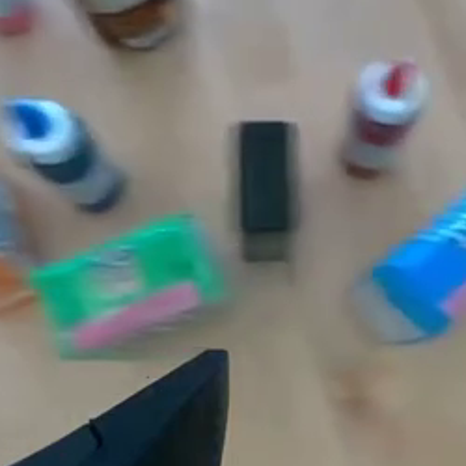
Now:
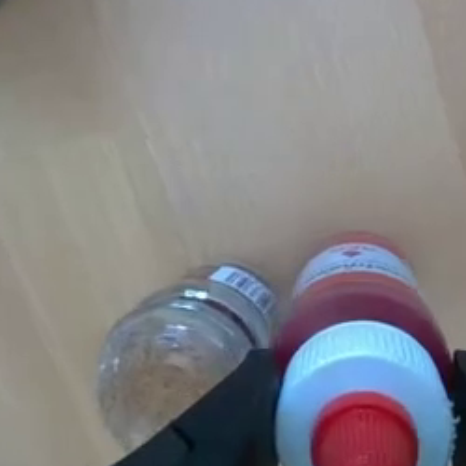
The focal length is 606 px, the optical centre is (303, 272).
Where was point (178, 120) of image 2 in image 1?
out of view
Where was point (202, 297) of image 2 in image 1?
out of view
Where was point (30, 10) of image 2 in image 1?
hidden
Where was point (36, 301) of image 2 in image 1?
[429, 463]
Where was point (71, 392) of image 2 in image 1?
out of view
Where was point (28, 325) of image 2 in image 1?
out of view
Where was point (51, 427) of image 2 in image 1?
out of view
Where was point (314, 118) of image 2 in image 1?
out of view
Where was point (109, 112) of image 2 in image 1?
out of view
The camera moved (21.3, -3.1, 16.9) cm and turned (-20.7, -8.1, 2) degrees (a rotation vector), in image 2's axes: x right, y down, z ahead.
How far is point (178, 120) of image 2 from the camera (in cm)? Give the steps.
Same point in image 1: out of view, so can't triangulate
Depth ≈ 17.7 cm
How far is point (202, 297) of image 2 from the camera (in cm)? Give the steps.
Same point in image 1: out of view, so can't triangulate
Depth ≈ 14.8 cm
